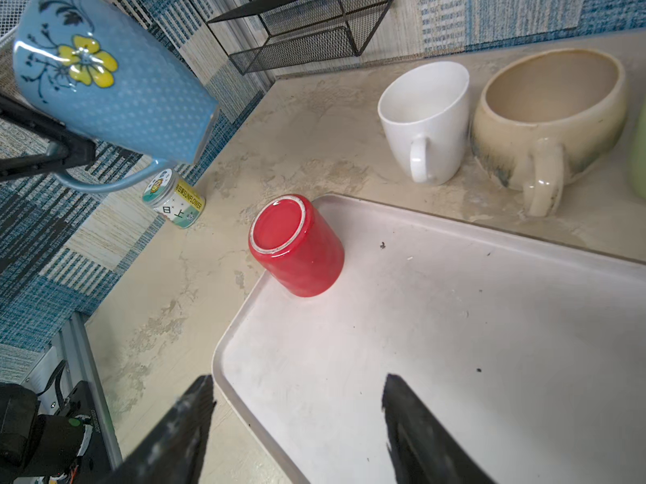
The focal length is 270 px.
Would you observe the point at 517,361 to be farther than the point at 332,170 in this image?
No

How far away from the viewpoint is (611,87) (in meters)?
0.221

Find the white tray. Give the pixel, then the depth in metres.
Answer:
(461, 335), 0.248 metres

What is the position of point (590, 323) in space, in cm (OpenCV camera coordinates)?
(19.5, 5.6, 22.0)

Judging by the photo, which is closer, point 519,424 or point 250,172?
point 519,424

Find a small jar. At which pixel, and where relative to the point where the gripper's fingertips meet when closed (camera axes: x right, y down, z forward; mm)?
(175,203), offset (-279, -120, 407)

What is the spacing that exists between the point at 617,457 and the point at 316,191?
366 millimetres

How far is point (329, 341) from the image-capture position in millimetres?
294

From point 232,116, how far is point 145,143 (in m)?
0.616

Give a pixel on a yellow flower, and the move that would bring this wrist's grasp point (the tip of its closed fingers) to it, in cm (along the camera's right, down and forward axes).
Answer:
(84, 65), offset (-13.8, -15.1, 5.7)

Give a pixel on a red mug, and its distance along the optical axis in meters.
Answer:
(296,247), 0.273 meters

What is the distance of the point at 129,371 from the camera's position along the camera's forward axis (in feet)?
1.321

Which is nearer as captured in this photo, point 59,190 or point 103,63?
point 103,63

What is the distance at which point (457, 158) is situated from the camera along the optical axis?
0.997 ft

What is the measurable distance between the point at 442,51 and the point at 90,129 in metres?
0.529

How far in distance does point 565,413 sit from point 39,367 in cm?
82.7

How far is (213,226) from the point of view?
0.504m

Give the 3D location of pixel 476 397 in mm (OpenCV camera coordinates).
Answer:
(117, 112, 223)

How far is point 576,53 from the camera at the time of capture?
0.238 m

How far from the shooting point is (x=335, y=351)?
11.21 inches

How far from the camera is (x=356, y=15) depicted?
0.484 meters
